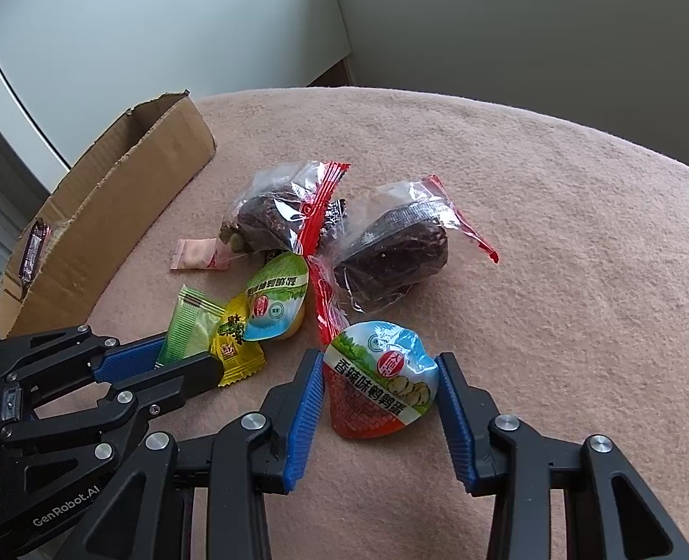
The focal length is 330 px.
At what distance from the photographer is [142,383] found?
0.355ft

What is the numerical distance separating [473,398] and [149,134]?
10.00 inches

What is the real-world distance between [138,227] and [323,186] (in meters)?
0.169

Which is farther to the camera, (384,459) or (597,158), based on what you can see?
(597,158)

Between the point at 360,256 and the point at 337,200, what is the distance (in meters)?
0.065

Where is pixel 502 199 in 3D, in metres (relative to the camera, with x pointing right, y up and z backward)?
(0.081, 0.042, -0.151)

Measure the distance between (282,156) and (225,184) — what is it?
0.155ft

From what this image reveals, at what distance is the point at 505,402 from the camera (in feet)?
0.344

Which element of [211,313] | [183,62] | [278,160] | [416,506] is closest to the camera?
[416,506]

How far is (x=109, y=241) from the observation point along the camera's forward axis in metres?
0.200

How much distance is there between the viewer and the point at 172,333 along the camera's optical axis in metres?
0.133

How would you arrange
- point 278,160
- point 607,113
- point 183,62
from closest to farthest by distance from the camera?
point 278,160
point 183,62
point 607,113

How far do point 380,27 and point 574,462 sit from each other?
75.1cm

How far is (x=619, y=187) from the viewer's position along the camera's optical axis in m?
0.132

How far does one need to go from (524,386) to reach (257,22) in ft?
1.999

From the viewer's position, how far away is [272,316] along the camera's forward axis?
131 millimetres

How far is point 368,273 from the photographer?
12.1 cm

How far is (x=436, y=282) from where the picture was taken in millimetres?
139

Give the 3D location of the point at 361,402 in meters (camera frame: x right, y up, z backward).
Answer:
(0.005, -0.043, -0.110)

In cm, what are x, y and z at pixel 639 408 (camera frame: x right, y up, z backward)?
(11.5, -5.2, -8.2)

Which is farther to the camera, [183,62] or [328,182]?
[183,62]

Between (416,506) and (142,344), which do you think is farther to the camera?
(142,344)

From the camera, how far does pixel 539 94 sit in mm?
475
